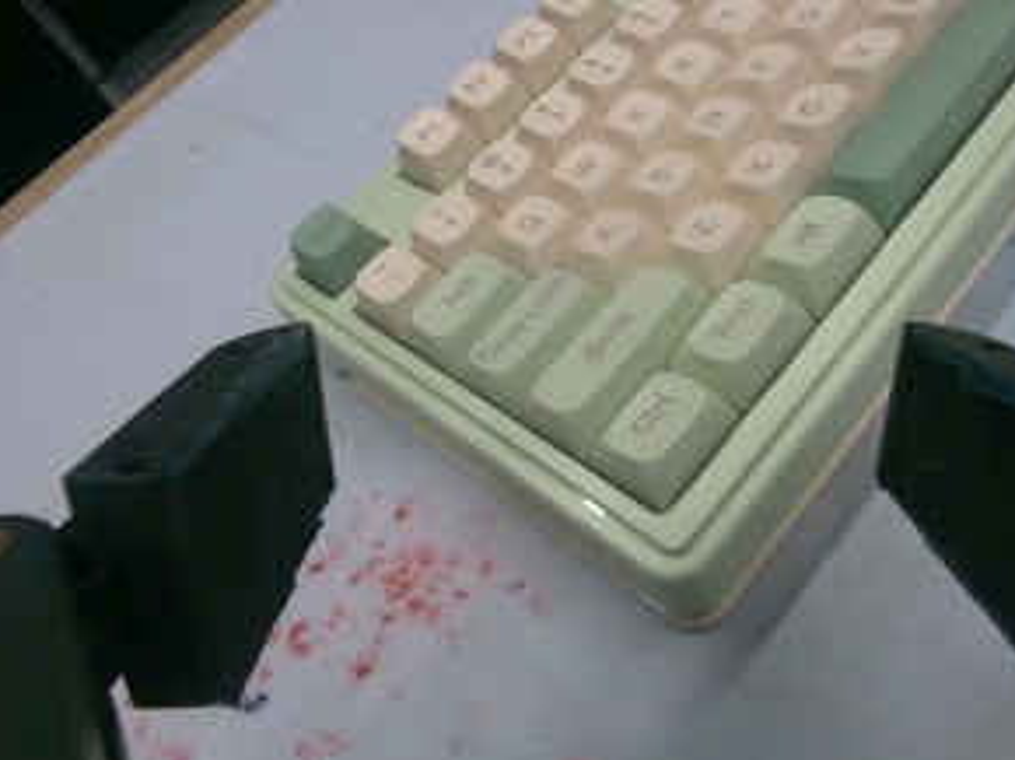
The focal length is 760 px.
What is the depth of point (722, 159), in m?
0.163
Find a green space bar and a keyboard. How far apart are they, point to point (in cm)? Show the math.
Green space bar: pixel (897, 148), depth ≈ 14.6 cm
Keyboard: pixel (708, 183), depth ≈ 16.2 cm
Gap across the image ≈ 3.4 cm
Depth gap = 16.2 − 14.6 = 1.6 cm
Distance = √(gap across the image² + depth gap²) = √(3.4² + 1.6²) = 3.8 cm
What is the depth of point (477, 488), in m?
0.173
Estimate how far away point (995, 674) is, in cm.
11.8
